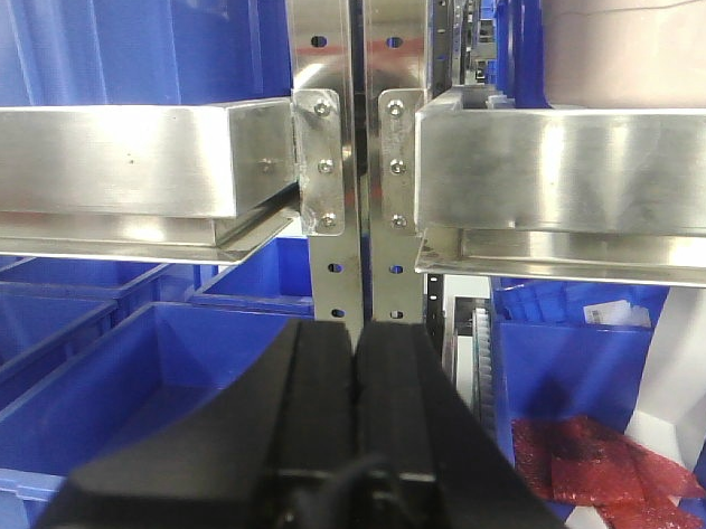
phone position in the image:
not visible
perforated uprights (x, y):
(380, 75)
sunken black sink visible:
no
